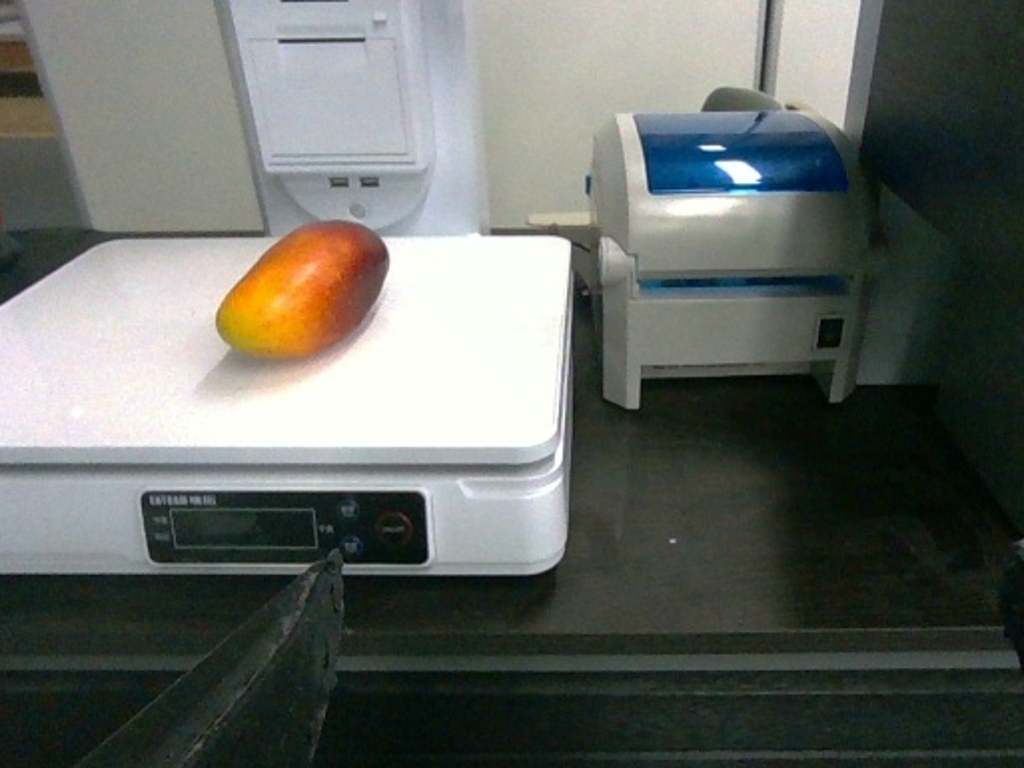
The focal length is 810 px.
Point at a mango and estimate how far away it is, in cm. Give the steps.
Pixel: (314, 288)
Edges: (266, 252), (348, 334)
Span in pixels = sqrt((348 - 266)^2 + (334 - 252)^2) = 116 px
True span: about 5.9 cm
Depth = focal length * true span / span in pixels = 810 * 5.9 / 116 = 41.2 cm
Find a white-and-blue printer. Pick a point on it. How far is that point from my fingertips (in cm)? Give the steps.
Where the fingertips would meet: at (660, 583), depth: about 10.1 cm
White-and-blue printer: at (735, 214), depth: about 49.0 cm
Forward = object depth - fingertip depth = 49.0 - 10.1 = 38.9 cm
Right of the fingertips: about 8.0 cm
Down from the fingertips: about -13.6 cm
Straight-line distance = sqrt(forward^2 + right^2 + down^2) = sqrt(38.9^2 + 8.0^2 + (-13.6)^2) = 42.0 cm
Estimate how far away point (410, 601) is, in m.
0.397
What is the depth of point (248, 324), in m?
0.397
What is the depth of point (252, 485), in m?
0.362
